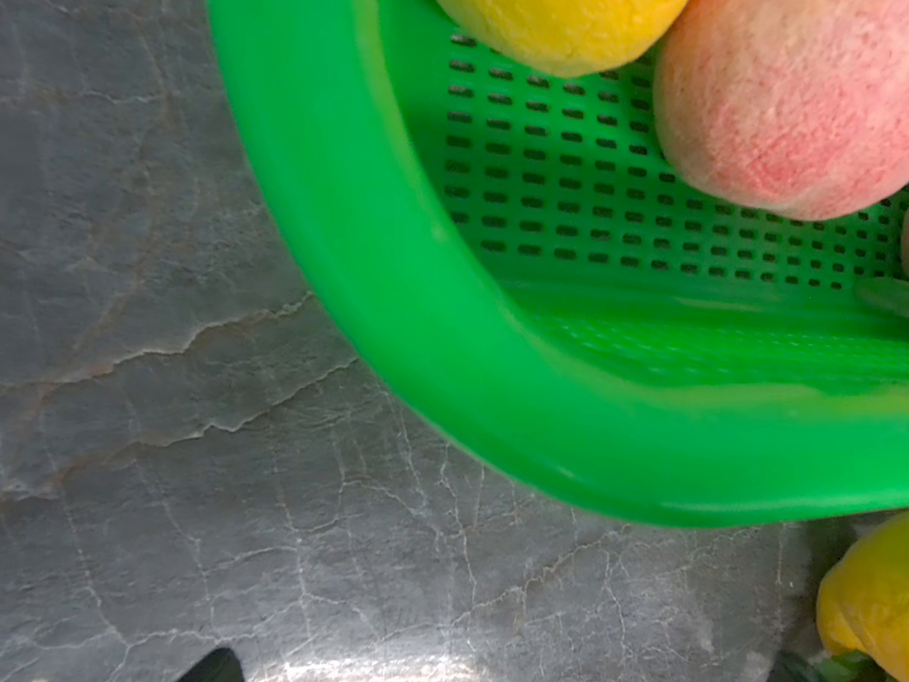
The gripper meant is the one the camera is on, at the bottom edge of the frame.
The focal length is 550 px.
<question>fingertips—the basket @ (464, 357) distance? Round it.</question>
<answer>~6 cm</answer>
